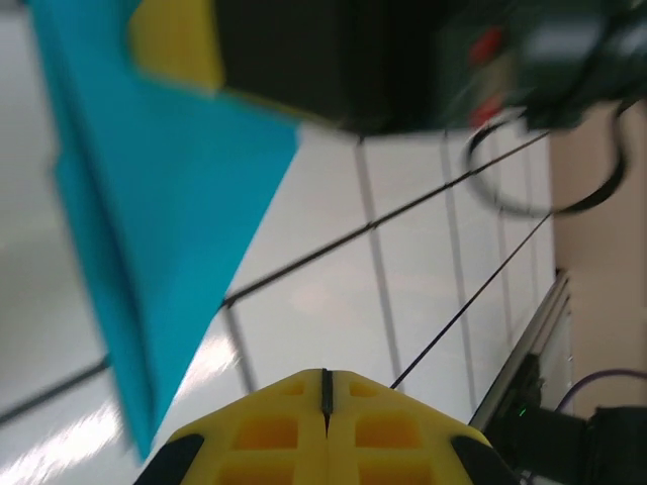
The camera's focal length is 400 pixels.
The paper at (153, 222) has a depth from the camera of thirteen centimetres.
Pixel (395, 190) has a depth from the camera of twenty-four centimetres.
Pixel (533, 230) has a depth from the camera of forty-six centimetres.
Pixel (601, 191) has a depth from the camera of sixteen centimetres.
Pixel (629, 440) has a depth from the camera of thirty-two centimetres.
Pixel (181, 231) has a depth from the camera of fourteen centimetres.
